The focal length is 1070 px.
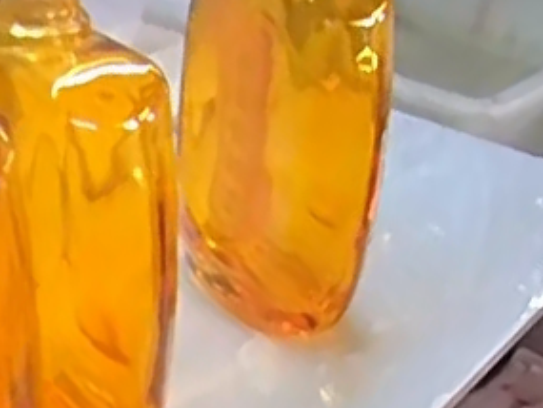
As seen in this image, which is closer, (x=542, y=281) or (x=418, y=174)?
(x=542, y=281)

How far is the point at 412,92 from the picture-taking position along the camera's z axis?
745 mm

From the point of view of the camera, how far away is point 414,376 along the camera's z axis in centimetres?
45.6

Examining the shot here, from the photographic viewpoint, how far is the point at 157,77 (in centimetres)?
31.6

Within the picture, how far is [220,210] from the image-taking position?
475mm

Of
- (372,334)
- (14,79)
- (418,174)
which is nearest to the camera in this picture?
(14,79)

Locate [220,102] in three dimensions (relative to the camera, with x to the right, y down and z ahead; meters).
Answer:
(-0.022, -0.043, 0.453)

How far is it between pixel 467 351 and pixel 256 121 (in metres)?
0.140

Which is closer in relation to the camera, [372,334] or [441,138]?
[372,334]

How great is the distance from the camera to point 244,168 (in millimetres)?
459

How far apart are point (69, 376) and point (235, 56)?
0.144 metres

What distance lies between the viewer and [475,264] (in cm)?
54.9

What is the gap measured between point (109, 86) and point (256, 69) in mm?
118

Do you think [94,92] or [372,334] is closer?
[94,92]

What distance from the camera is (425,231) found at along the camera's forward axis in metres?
0.567

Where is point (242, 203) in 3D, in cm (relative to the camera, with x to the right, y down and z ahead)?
(-1.2, 0.0, 46.7)

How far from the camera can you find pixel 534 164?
0.669 meters

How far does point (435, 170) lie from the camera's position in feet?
2.059

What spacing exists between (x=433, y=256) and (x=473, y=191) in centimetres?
8.7

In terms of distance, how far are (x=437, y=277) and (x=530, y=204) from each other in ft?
0.384

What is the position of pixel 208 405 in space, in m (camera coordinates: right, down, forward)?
(-0.025, 0.078, 0.423)

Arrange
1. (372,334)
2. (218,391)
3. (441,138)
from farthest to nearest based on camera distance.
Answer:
1. (441,138)
2. (372,334)
3. (218,391)

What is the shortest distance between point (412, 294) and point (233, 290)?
0.091 meters
